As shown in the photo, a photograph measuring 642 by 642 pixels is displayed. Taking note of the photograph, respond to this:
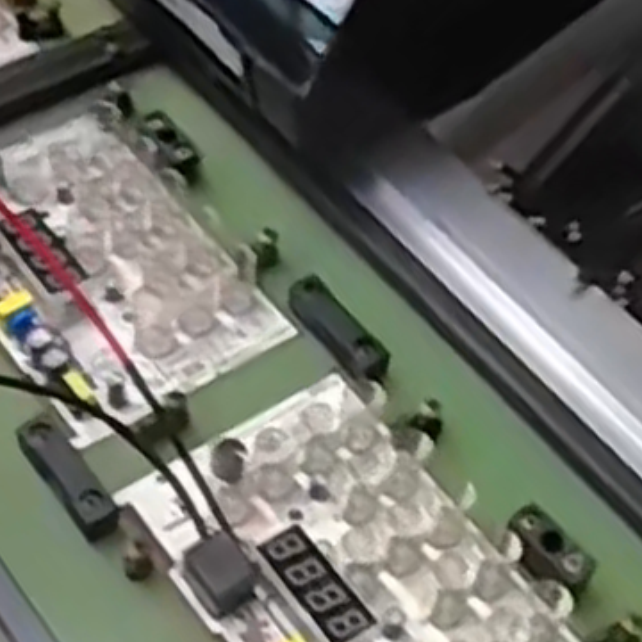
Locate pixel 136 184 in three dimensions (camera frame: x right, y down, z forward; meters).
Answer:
(-0.069, -0.051, 0.488)

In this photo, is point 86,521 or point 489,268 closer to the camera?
point 86,521

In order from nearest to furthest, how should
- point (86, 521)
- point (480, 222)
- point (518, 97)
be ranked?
point (86, 521) < point (480, 222) < point (518, 97)

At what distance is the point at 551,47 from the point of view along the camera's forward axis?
559 mm

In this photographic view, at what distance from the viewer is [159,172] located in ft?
1.612

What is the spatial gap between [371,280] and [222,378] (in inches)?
2.59

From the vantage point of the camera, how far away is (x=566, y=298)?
1.576ft

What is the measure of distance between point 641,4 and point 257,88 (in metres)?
0.194

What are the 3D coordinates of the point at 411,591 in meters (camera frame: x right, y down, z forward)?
(0.028, 0.084, 0.406)

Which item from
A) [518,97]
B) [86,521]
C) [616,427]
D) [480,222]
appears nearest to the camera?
[86,521]

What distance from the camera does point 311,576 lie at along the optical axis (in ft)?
1.265

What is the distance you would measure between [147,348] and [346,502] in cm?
9.2

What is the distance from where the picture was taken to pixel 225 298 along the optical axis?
0.466m

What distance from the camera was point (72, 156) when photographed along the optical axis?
1.632ft

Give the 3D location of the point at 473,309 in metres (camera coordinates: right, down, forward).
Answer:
(0.054, -0.004, 0.467)

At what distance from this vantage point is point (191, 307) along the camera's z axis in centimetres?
46.4

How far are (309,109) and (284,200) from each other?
3.5 cm

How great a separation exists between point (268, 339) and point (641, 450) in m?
0.133

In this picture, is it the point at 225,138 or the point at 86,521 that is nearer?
the point at 86,521

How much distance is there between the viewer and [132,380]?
0.443 meters

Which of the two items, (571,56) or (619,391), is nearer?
(619,391)

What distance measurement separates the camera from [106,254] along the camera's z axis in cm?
47.8

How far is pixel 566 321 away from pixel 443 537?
105 mm
